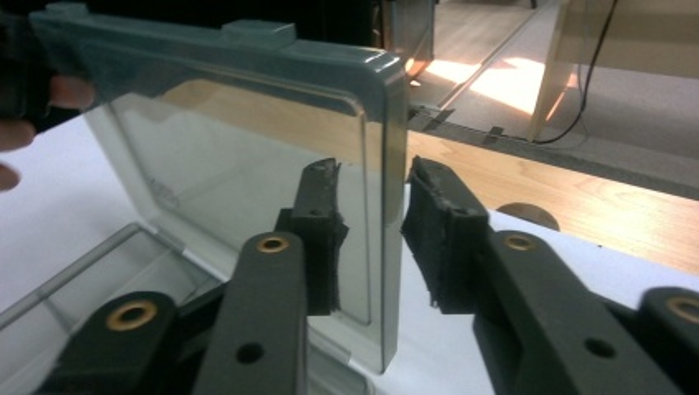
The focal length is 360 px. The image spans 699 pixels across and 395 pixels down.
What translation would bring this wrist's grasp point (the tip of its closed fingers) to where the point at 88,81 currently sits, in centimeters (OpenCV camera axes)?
(-15.3, -7.1, 8.4)

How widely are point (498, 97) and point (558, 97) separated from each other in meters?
0.26

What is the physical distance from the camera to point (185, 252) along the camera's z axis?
22.2 centimetres

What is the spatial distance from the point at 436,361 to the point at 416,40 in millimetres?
2016

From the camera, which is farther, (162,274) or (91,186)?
(91,186)

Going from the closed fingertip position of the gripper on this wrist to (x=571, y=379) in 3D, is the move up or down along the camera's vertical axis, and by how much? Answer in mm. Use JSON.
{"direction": "down", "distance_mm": 17}

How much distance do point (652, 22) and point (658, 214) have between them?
1111 mm

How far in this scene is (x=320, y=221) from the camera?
0.07 m

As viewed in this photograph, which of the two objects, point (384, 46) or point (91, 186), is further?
point (384, 46)

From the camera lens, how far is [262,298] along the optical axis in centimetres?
5.6

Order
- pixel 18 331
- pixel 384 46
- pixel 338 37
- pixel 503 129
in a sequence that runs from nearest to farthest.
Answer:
1. pixel 18 331
2. pixel 338 37
3. pixel 384 46
4. pixel 503 129

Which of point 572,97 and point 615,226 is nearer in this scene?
point 615,226

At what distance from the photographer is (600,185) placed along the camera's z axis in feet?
1.00

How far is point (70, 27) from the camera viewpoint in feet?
0.56

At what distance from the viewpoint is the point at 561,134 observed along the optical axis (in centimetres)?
150.6

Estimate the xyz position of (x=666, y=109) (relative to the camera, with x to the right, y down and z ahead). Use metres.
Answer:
(1.379, -0.381, 1.544)

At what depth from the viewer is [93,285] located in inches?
8.03

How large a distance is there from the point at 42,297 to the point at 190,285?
81 mm

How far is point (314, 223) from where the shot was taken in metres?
0.07

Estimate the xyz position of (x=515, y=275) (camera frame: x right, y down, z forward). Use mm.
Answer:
(29, 14, 62)

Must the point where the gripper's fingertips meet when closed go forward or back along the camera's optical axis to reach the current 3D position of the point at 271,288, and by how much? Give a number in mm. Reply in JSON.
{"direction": "back", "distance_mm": 55}

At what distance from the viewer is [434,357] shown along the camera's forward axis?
196mm

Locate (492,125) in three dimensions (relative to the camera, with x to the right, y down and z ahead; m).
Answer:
(0.641, -0.320, 1.601)

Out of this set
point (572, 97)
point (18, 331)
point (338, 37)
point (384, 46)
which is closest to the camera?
point (18, 331)

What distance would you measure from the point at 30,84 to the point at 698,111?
2.13m

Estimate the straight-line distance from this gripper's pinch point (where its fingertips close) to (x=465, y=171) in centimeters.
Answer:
25.0

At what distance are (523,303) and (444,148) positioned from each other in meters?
0.33
